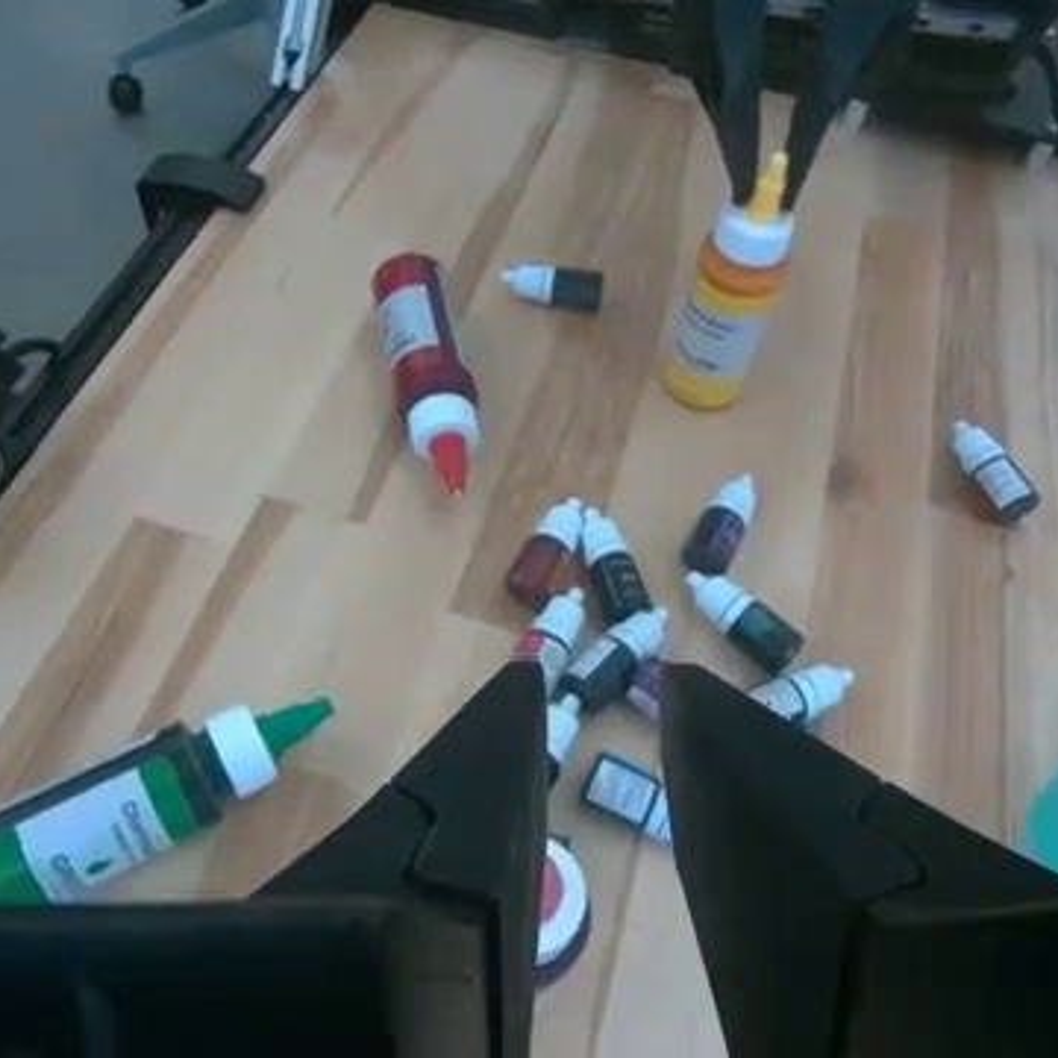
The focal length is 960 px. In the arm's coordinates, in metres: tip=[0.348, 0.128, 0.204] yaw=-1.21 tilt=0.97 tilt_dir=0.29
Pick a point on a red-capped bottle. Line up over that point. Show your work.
Red-capped bottle: pixel (565, 909)
Spot straight below the gripper: (480, 1005)
Gap right in the picture ≈ 0.014 m
Gap up in the picture ≈ 0.005 m
Picture right, in the arm's axes = (cos(yaw), sin(yaw)) = (cos(-1.21), sin(-1.21)) = (0.353, -0.936)
Picture up, in the arm's axes = (-sin(yaw), cos(yaw)) = (0.936, 0.353)
Move = gap right × picture right + gap up × picture up = 0.014 × (0.353, -0.936) + 0.005 × (0.936, 0.353) = (0.010, -0.011) m
New position = tip + move = (0.348, 0.128) + (0.010, -0.011) = (0.358, 0.117) m
Length of the move = √(0.010² + (-0.011)²) = 0.015 m
Lined up to begin with (within 0.02 m)? 0.015 < 0.02, so yes
